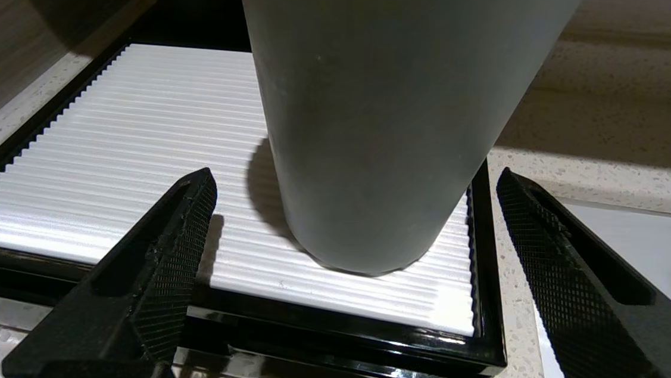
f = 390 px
(1) Need depth of the spot at column 554, row 73 from the camera. Answer in mm. Number only.
Solution: 311
(2) how far away is the spot at column 293, row 320 from the camera in this shot
Answer in mm. Number only.
Solution: 119
(3) From this vantage point, how far off is the spot at column 161, row 118? Answer in mm. Number only.
Solution: 184
(4) Tell me the distance from the viewpoint to the spot at column 365, row 24. Answer in mm. Number only.
Solution: 62
(5) Of the spot at column 237, row 292 and the spot at column 339, row 76, which lies nearer to the camera?
Solution: spot at column 339, row 76
(6) is the spot at column 403, row 207 closer than 200 mm to the camera
Solution: Yep
(7) In three-dimensional space, how far apart are the spot at column 403, row 207 and the spot at column 161, row 118? Answer in mm. Number only.
Solution: 136
(8) what is distance between the spot at column 293, row 320 and the spot at column 554, row 73
Answer in mm. Number only.
Solution: 299
